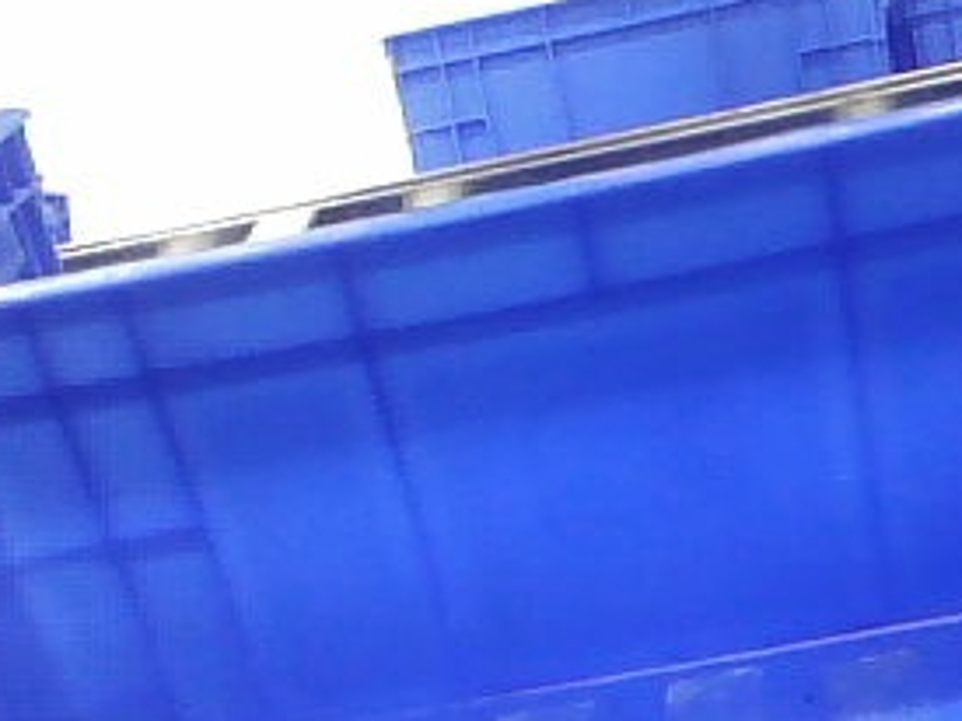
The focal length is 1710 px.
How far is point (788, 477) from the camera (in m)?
0.50
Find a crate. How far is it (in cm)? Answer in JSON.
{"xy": [774, 26], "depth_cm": 133.2}
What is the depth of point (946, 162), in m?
0.46
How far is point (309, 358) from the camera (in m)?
0.48
